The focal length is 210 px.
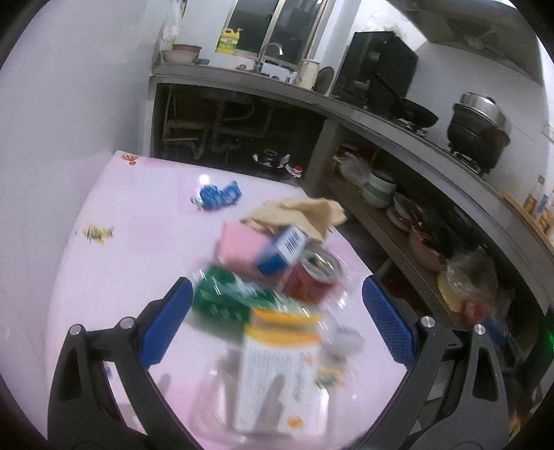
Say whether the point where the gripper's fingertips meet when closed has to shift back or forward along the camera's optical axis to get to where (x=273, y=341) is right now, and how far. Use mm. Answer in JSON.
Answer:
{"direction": "forward", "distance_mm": 40}

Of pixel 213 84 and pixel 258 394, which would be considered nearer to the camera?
pixel 258 394

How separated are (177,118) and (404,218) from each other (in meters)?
1.599

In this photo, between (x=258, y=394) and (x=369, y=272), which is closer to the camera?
(x=258, y=394)

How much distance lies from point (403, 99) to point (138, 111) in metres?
1.241

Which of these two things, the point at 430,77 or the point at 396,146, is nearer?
the point at 396,146

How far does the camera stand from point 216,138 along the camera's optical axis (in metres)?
1.409

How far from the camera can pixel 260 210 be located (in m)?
0.409

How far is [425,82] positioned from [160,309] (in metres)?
1.637

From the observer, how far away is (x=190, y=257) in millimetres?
320

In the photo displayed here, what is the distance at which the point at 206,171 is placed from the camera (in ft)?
1.834

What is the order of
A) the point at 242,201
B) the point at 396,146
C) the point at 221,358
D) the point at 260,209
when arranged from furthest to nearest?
the point at 396,146, the point at 242,201, the point at 260,209, the point at 221,358

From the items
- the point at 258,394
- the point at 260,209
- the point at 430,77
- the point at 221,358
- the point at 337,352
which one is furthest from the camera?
the point at 430,77

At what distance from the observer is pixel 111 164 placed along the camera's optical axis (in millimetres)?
439

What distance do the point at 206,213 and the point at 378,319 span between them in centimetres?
39.1

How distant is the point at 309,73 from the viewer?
1390 mm

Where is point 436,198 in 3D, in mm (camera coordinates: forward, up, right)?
(913, 121, 854)

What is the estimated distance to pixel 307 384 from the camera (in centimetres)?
15.6

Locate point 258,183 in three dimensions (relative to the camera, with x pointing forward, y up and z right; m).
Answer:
(0.595, 0.106, -0.056)

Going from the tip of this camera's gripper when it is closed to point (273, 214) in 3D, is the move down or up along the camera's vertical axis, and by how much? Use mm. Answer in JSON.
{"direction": "up", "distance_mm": 47}

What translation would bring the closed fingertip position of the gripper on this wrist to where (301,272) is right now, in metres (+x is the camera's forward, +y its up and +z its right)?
(0.127, -0.030, 0.029)

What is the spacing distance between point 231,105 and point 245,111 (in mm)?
106

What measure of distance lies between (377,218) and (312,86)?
4.044 ft

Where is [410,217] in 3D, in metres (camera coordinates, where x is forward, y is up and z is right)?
(0.766, 0.014, 0.550)

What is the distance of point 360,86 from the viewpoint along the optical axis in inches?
45.92

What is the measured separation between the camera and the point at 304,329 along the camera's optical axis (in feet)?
0.602

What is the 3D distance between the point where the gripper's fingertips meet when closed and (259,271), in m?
0.182
